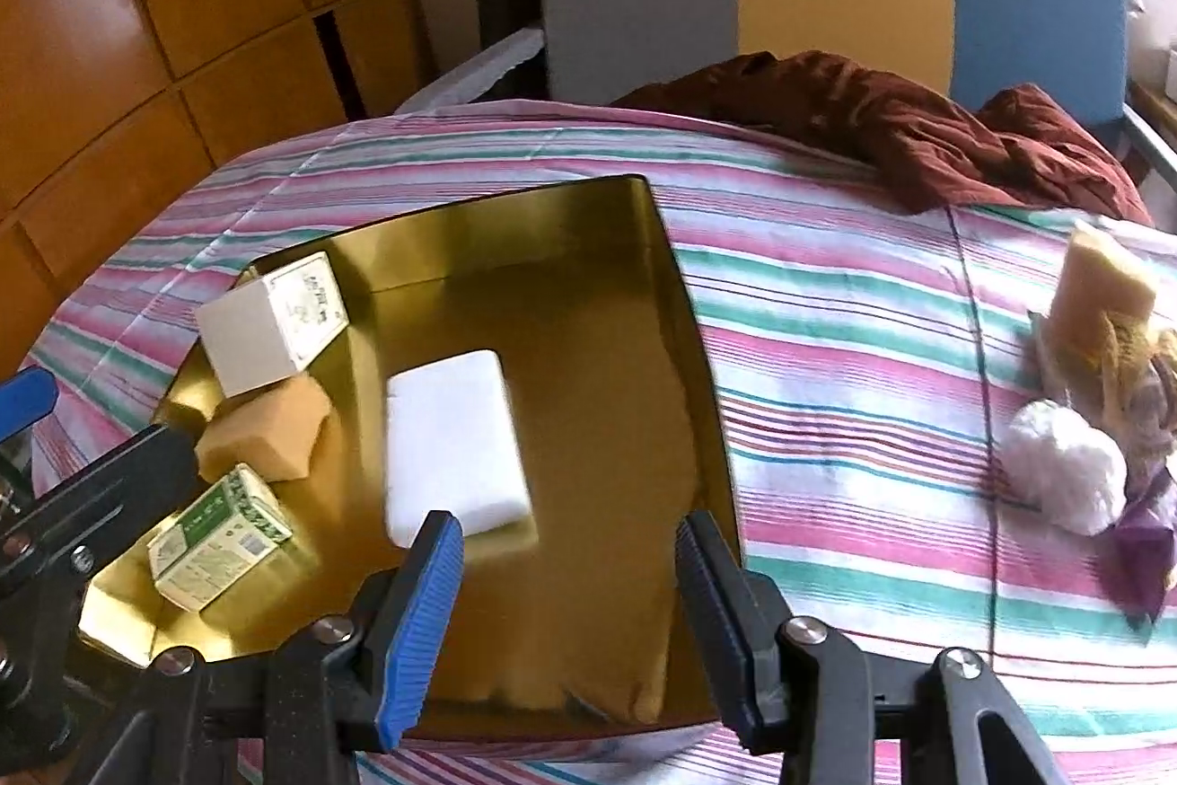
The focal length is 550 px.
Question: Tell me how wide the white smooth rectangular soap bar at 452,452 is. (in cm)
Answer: Approximately 5.7 cm.

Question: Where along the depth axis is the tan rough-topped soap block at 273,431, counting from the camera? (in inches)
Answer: Approximately 9.2 in.

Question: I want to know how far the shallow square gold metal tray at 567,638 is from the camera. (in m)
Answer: Depth: 0.186 m.

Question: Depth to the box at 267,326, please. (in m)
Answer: 0.243 m from the camera.

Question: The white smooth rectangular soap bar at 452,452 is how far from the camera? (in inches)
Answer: I'd estimate 8.9 in.

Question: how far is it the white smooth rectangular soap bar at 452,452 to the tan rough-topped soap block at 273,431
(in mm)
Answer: About 91 mm, straight-line.

